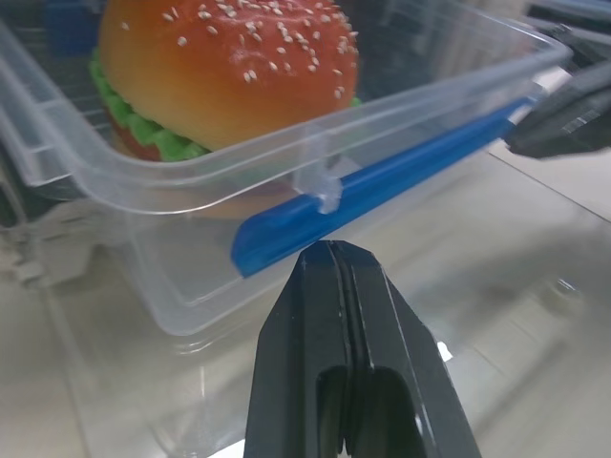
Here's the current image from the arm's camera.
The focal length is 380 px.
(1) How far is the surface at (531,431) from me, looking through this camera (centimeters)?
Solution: 13.7
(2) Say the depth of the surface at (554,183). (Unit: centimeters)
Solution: 27.6
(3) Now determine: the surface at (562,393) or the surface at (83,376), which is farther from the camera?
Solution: surface at (562,393)
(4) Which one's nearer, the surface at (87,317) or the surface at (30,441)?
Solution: surface at (30,441)
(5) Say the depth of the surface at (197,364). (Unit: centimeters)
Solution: 14.0
